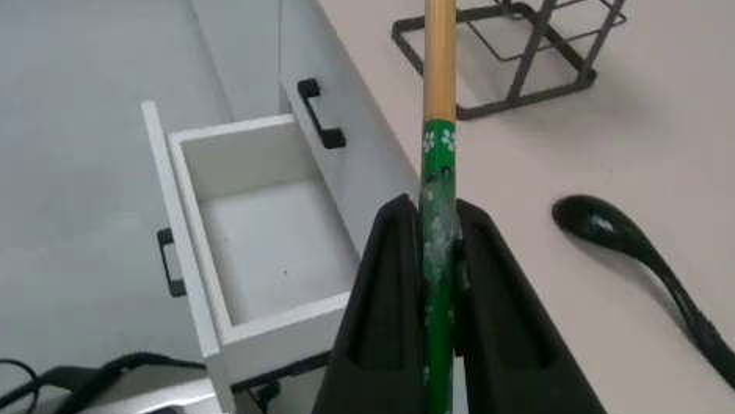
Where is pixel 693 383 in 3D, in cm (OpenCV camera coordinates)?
(18.9, 10.2, 27.9)

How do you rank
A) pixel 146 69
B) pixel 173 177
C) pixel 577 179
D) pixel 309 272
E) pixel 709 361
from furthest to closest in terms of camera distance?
pixel 146 69, pixel 309 272, pixel 173 177, pixel 577 179, pixel 709 361

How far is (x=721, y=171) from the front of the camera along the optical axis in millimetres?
383

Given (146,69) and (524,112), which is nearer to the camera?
(524,112)

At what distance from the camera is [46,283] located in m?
1.088

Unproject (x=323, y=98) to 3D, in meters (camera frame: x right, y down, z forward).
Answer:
(-0.048, -0.120, 0.575)

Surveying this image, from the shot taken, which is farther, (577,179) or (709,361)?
(577,179)

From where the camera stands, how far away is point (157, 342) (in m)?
1.020

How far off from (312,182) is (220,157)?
0.474 ft

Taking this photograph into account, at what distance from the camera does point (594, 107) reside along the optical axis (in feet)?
1.328

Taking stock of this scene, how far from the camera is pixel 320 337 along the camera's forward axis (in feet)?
2.063

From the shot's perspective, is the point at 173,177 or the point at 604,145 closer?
the point at 604,145

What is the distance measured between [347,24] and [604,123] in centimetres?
22.1

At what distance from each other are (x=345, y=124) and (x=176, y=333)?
703 mm

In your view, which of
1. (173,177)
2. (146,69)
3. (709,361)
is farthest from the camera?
(146,69)

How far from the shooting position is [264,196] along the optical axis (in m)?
0.792

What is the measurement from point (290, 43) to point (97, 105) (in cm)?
90.3

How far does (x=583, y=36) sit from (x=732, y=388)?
0.304 meters

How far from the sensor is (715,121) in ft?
1.368

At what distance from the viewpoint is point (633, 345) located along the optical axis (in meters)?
0.288

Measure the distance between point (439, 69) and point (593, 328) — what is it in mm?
236

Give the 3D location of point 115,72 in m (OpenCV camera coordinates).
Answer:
(-0.666, -0.353, 1.395)

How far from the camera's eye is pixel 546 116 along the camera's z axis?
0.390 meters
